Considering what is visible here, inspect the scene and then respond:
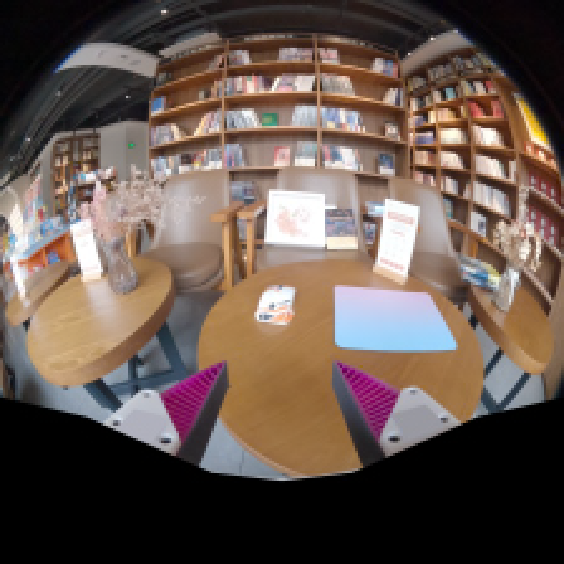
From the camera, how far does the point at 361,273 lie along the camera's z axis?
1.930 feet

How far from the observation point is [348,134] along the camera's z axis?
1630 mm

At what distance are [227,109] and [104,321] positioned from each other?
2087 mm

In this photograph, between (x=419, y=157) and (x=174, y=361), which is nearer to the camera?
(x=174, y=361)

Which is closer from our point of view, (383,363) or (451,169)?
(383,363)

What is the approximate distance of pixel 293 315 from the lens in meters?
0.43

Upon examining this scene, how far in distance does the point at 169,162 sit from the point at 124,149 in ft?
14.92

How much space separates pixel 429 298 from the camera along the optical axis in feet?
1.53

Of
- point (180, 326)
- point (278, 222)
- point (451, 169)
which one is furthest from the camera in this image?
point (451, 169)

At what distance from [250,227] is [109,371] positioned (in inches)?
30.21

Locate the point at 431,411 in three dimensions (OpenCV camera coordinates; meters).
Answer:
(0.070, 0.061, 0.070)

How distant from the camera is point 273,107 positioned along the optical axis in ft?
5.40

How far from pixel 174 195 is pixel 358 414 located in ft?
4.35

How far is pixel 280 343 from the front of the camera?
36.2 cm

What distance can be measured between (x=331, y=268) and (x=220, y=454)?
0.72 metres

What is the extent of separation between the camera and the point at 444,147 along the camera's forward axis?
6.377 ft

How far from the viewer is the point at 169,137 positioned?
62.42 inches

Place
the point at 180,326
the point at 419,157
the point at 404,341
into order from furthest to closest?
1. the point at 419,157
2. the point at 180,326
3. the point at 404,341

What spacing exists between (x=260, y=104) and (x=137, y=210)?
6.564ft

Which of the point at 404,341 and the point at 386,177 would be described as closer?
the point at 404,341

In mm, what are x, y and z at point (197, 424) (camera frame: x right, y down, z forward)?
(-40, 67, 82)

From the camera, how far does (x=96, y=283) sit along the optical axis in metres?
0.52

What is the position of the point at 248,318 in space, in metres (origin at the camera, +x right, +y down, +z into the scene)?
(-0.066, 0.073, 0.421)
